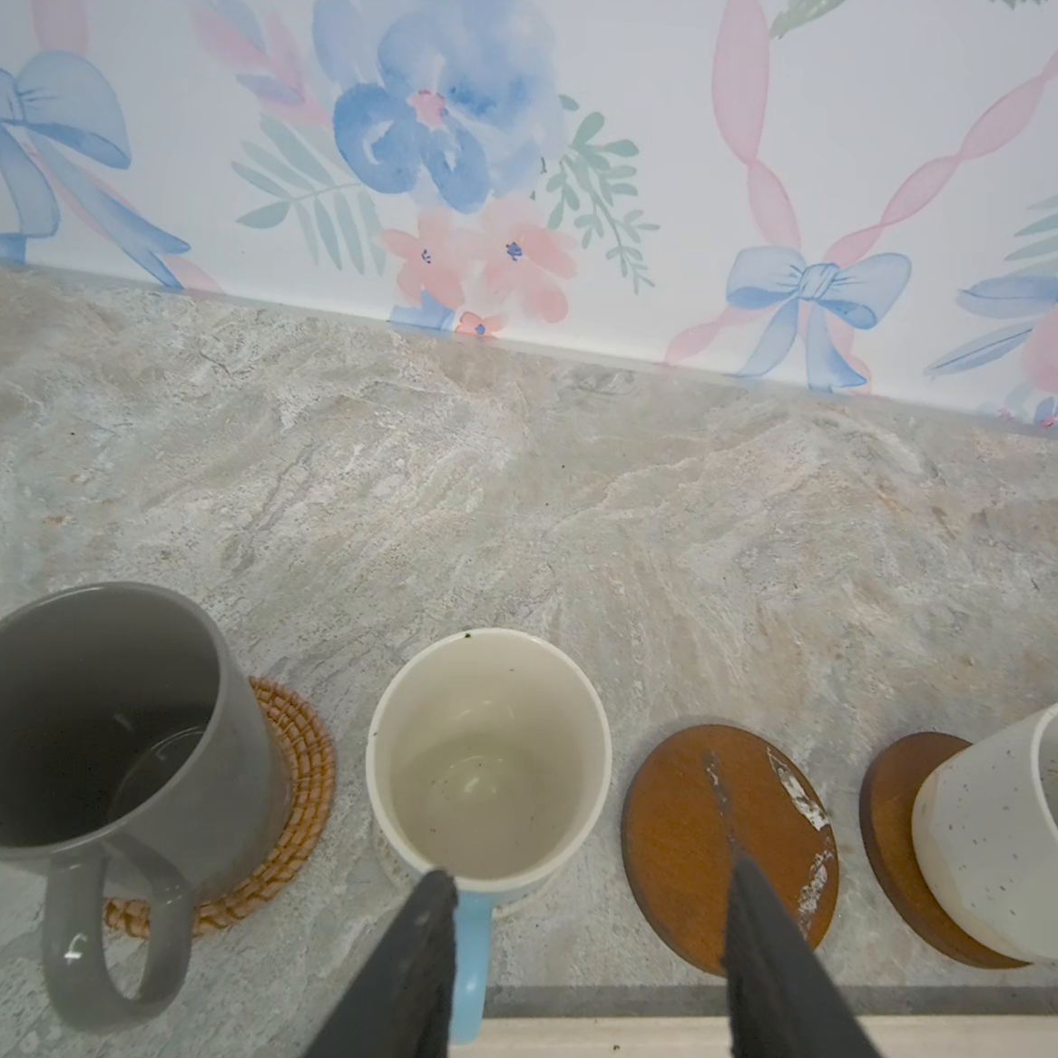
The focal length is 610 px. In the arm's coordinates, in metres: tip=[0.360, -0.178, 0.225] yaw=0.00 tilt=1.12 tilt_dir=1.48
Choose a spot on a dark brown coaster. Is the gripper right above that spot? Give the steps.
Dark brown coaster: pixel (718, 794)
Going straight down, the gripper lands at: (486, 996)
Offset right in the image: about 0.111 m
Offset up in the image: about 0.080 m
Image right, in the arm's axes = (cos(yaw), sin(yaw)) = (cos(0.00), sin(0.00)) = (1.000, 0.000)
Image up, in the arm's axes = (-sin(yaw), cos(yaw)) = (0.000, 1.000)
Move = offset right * image right + offset up * image up = 0.111 * (1.000, 0.000) + 0.080 * (0.000, 1.000) = (0.111, 0.080) m
Target = tip + move = (0.360, -0.178) + (0.111, 0.080) = (0.471, -0.098) m
Distance to move = sqrt(0.111^2 + 0.080^2) = 0.137 m
Lined up (within 0.02 m)? 0.137 >= 0.02, so no
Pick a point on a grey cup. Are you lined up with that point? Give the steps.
Grey cup: pixel (95, 764)
Going straight down, the gripper lands at: (486, 996)
Offset right in the image: about -0.165 m
Offset up in the image: about 0.071 m
Image right, in the arm's axes = (cos(yaw), sin(yaw)) = (cos(0.00), sin(0.00)) = (1.000, 0.000)
Image up, in the arm's axes = (-sin(yaw), cos(yaw)) = (0.000, 1.000)
Move = offset right * image right + offset up * image up = -0.165 * (1.000, 0.000) + 0.071 * (0.000, 1.000) = (-0.165, 0.071) m
Target = tip + move = (0.360, -0.178) + (-0.165, 0.071) = (0.195, -0.107) m
Distance to move = sqrt((-0.165)^2 + 0.071^2) = 0.180 m
Lined up (within 0.02 m)? 0.180 >= 0.02, so no
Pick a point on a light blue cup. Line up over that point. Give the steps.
Light blue cup: pixel (464, 782)
Going straight down, the gripper lands at: (486, 996)
Offset right in the image: about -0.018 m
Offset up in the image: about 0.080 m
Image right, in the arm's axes = (cos(yaw), sin(yaw)) = (cos(0.00), sin(0.00)) = (1.000, 0.000)
Image up, in the arm's axes = (-sin(yaw), cos(yaw)) = (0.000, 1.000)
Move = offset right * image right + offset up * image up = -0.018 * (1.000, 0.000) + 0.080 * (0.000, 1.000) = (-0.018, 0.080) m
Target = tip + move = (0.360, -0.178) + (-0.018, 0.080) = (0.342, -0.098) m
Distance to move = sqrt((-0.018)^2 + 0.080^2) = 0.082 m
Lined up before the move (within 0.02 m)? 0.082 >= 0.02, so no
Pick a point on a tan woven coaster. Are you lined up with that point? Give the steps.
Tan woven coaster: pixel (300, 733)
Going straight down, the gripper lands at: (486, 996)
Offset right in the image: about -0.099 m
Offset up in the image: about 0.101 m
Image right, in the arm's axes = (cos(yaw), sin(yaw)) = (cos(0.00), sin(0.00)) = (1.000, 0.000)
Image up, in the arm's axes = (-sin(yaw), cos(yaw)) = (0.000, 1.000)
Move = offset right * image right + offset up * image up = -0.099 * (1.000, 0.000) + 0.101 * (0.000, 1.000) = (-0.099, 0.101) m
Target = tip + move = (0.360, -0.178) + (-0.099, 0.101) = (0.261, -0.077) m
Distance to move = sqrt((-0.099)^2 + 0.101^2) = 0.141 m
Lined up (within 0.02 m)? 0.141 >= 0.02, so no
